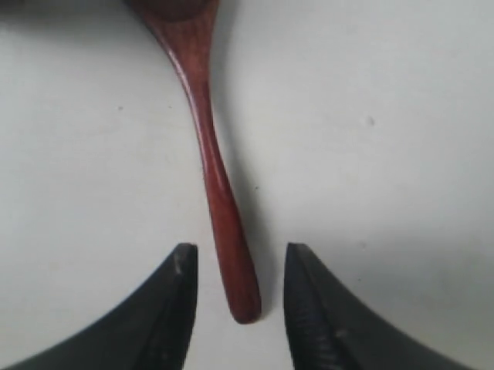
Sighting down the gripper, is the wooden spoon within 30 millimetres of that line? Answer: No
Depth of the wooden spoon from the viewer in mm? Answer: Roughly 147 millimetres
